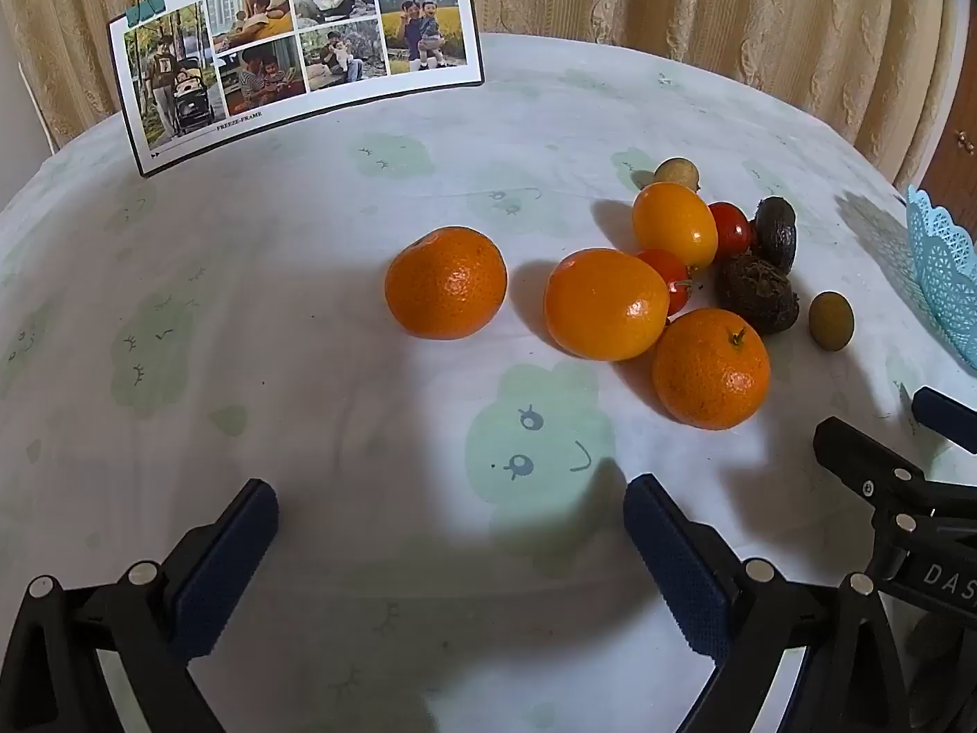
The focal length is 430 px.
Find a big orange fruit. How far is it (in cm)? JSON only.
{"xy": [448, 283], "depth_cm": 12.2}
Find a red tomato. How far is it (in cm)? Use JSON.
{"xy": [671, 267], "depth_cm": 13.7}
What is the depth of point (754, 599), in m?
0.052
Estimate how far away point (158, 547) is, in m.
0.100
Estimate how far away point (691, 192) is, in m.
0.150
